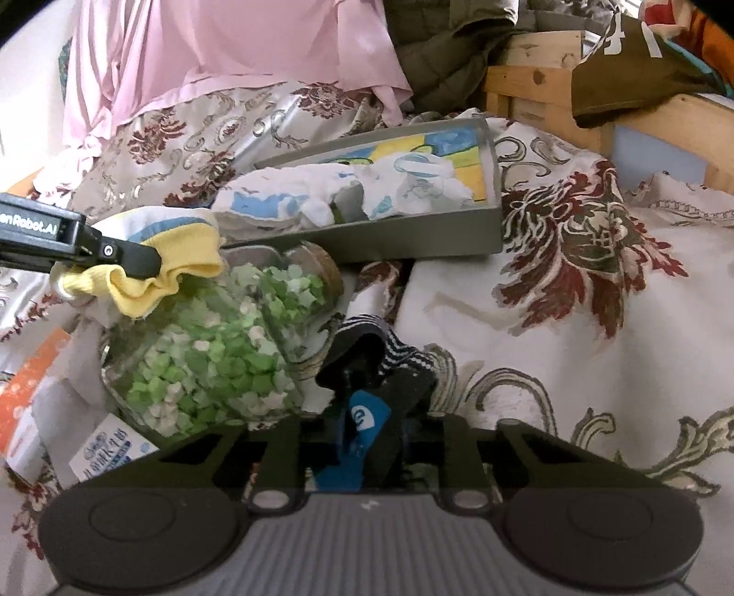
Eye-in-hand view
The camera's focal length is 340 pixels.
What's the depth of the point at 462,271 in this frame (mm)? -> 224 mm
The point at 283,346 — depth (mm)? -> 186 mm
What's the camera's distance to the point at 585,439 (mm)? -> 120 mm
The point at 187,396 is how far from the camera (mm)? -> 168 mm
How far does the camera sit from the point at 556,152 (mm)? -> 297 mm
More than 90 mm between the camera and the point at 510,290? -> yes
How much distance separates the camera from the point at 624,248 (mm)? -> 123 mm
